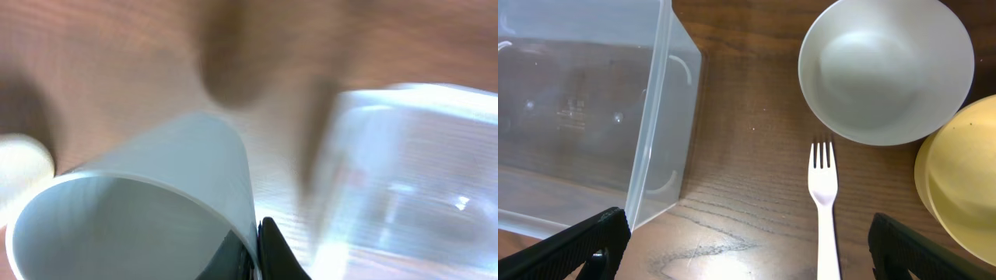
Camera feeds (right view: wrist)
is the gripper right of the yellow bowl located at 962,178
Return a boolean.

False

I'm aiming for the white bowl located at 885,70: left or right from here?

Right.

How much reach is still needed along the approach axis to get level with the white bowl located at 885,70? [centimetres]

16.1 centimetres.

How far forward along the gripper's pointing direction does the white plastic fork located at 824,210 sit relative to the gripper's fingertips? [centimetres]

10.8 centimetres.

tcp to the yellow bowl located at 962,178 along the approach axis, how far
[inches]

4.2 inches.

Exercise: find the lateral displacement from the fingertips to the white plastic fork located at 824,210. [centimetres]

7.2 centimetres right.

